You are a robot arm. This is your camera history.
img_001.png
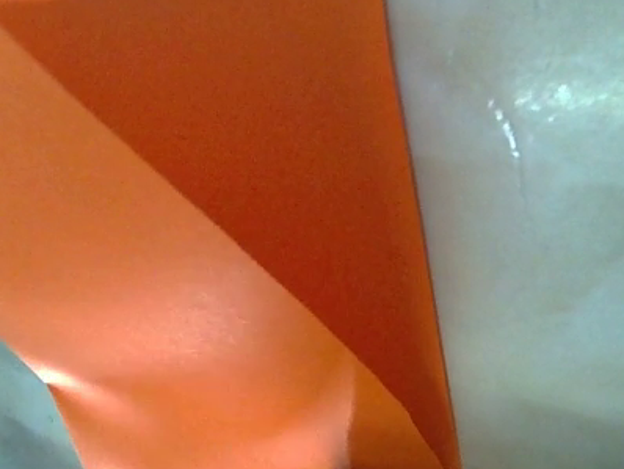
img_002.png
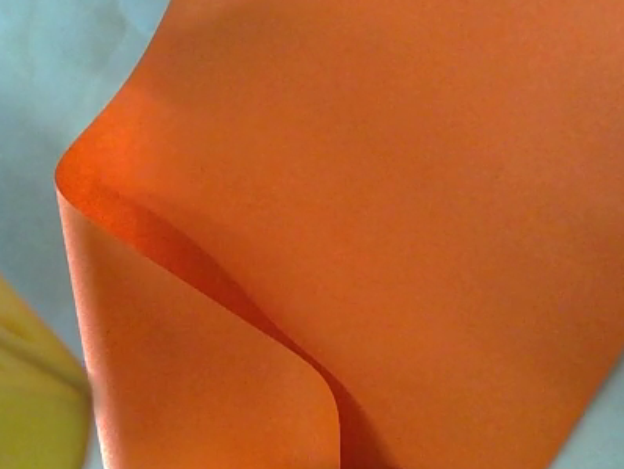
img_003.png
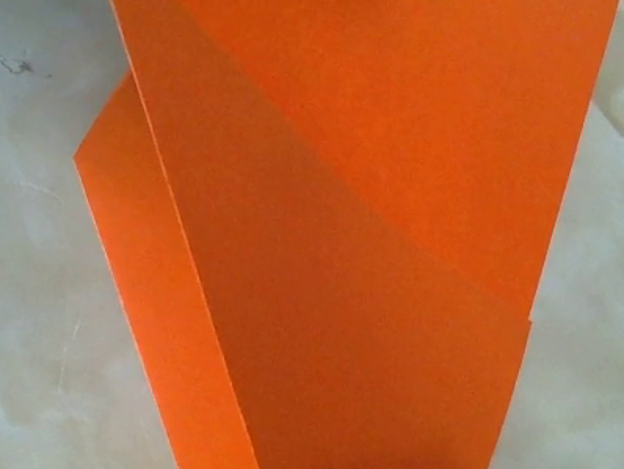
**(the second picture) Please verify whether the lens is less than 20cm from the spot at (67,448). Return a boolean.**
True

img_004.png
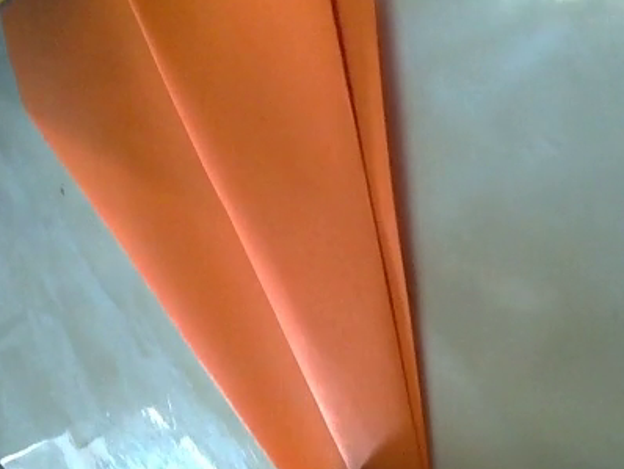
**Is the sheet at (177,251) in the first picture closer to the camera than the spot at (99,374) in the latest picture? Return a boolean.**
True

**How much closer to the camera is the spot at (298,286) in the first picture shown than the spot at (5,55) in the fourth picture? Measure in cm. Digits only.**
5.9

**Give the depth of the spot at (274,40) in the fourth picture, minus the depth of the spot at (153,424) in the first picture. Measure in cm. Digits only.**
-3.8

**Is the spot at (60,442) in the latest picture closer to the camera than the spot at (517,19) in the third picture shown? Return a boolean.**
False

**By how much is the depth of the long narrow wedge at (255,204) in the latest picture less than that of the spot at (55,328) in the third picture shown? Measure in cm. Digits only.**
3.1

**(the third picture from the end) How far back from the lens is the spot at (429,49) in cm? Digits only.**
9.3

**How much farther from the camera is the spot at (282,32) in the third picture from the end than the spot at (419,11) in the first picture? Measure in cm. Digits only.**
4.0

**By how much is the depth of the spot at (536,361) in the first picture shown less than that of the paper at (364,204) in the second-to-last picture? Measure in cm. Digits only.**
3.2

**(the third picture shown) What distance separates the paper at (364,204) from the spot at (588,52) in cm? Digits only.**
6.6

